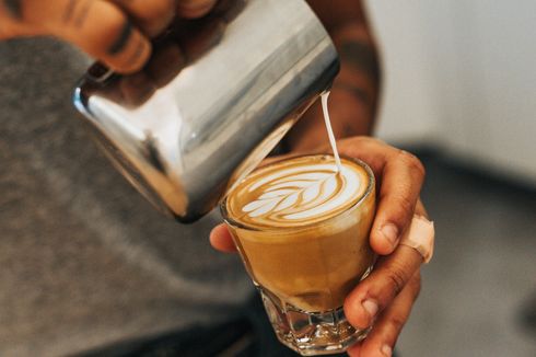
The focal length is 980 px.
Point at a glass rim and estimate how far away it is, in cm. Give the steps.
Location: (307, 225)
Edge pixels: (223, 220), (374, 177)
Apparent size = √((374 − 223)² + (220 − 177)²) = 157 px
Actual size ≈ 8.5 cm
Depth = focal length × actual size ÷ apparent size = 980 × 8.5 ÷ 157 = 53.1 cm
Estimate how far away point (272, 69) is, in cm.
44.5
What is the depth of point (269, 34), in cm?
44.6
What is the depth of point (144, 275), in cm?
62.7
